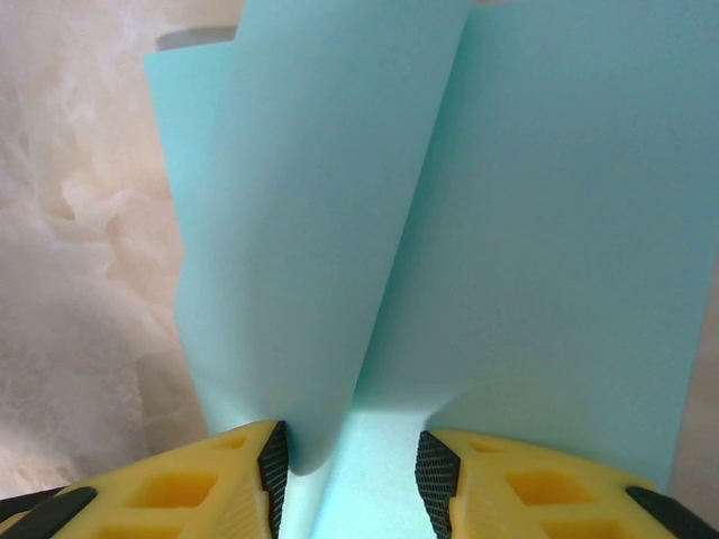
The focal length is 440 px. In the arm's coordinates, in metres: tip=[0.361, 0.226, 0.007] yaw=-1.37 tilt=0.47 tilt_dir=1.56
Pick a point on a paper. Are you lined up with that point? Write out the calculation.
Paper: pixel (540, 224)
Spot straight below the gripper: (365, 436)
Error right in the picture ≈ 0.029 m
Error up in the picture ≈ 0.050 m
Picture right, in the arm's axes = (cos(yaw), sin(yaw)) = (cos(-1.37), sin(-1.37)) = (0.199, -0.980)
Picture up, in the arm's axes = (-sin(yaw), cos(yaw)) = (0.980, 0.199)
Move = error right × picture right + error up × picture up = 0.029 × (0.199, -0.980) + 0.050 × (0.980, 0.199) = (0.055, -0.018) m
Target = tip + move = (0.361, 0.226) + (0.055, -0.018) = (0.416, 0.208) m
Distance to move = √(0.055² + (-0.018)²) = 0.058 m
Lined up (within 0.02 m)? 0.058 ≥ 0.02, so no
